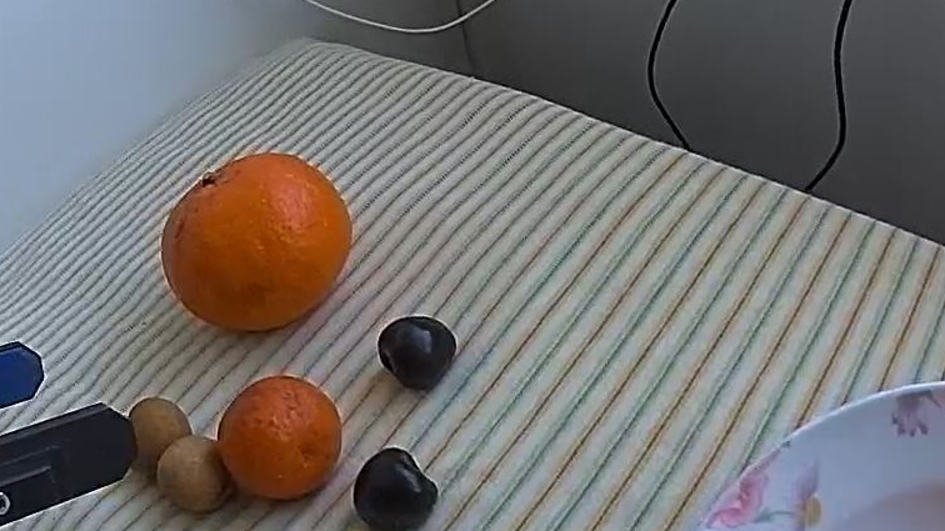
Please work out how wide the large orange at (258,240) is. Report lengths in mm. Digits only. 69
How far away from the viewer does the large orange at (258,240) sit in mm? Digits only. 252
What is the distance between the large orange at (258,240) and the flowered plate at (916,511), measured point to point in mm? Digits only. 219
